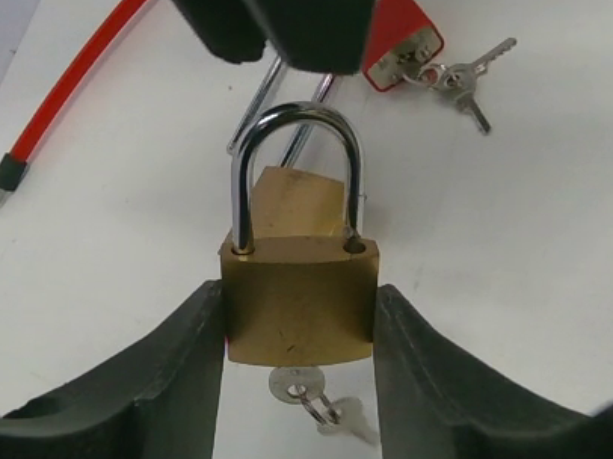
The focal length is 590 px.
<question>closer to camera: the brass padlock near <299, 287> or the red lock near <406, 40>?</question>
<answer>The brass padlock.</answer>
